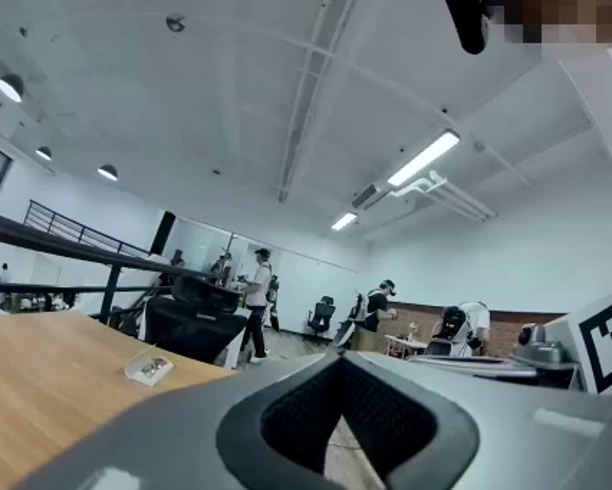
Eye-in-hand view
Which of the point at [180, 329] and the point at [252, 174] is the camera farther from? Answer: The point at [252, 174].
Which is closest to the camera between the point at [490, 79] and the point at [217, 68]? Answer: The point at [490, 79].
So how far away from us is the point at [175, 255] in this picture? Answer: 5.45 m.
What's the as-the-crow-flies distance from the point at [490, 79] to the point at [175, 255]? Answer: 6.95 m.
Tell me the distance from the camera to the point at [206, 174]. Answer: 5.74 m.
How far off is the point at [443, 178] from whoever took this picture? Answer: 2.24 m.
